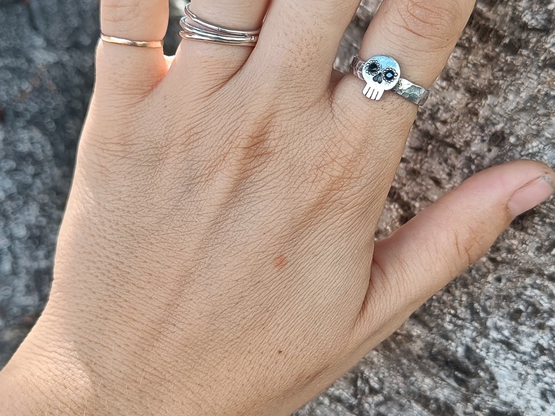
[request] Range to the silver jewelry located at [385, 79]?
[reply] 8.3in
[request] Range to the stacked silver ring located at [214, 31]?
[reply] 8.8in
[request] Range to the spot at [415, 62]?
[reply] 8.3in
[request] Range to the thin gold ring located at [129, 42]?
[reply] 9.1in
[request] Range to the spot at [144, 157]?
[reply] 8.9in
